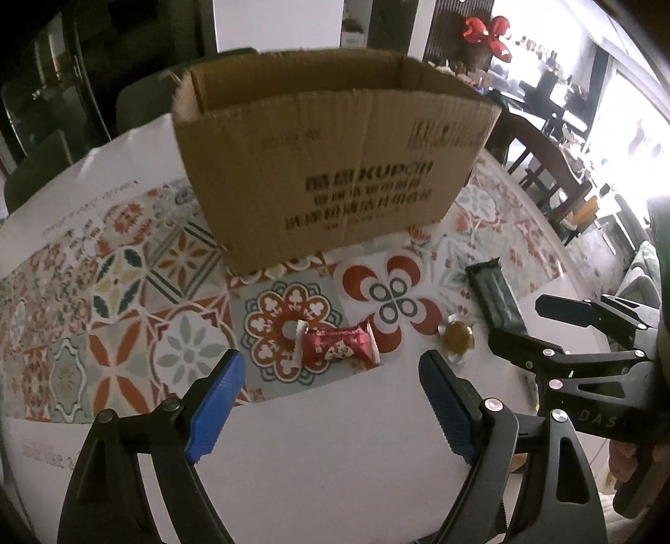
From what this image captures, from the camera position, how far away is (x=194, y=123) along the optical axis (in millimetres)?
88

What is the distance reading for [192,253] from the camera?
8.99 inches

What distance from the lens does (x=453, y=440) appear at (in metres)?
0.07

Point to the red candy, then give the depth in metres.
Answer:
[339,345], 0.179 metres

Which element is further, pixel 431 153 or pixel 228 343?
pixel 228 343

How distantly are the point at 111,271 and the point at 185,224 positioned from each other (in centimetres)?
10.8

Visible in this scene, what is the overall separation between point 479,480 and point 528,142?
669mm

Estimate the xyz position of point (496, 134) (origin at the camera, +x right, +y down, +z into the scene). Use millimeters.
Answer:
(426, -389, 479)

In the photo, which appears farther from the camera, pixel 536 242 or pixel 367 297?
pixel 536 242

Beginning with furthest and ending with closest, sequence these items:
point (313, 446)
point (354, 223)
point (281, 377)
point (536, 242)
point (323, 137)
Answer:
point (536, 242) → point (354, 223) → point (281, 377) → point (313, 446) → point (323, 137)

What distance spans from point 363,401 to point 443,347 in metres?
0.08

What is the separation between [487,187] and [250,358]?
1.253 ft

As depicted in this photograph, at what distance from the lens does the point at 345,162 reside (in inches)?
5.80

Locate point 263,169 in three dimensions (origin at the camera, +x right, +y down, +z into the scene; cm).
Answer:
(-3.8, -6.4, 12.9)

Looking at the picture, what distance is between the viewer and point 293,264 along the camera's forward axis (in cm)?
22.9

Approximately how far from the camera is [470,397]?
0.245 feet

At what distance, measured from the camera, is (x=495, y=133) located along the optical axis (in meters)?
0.48

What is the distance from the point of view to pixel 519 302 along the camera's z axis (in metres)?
0.23
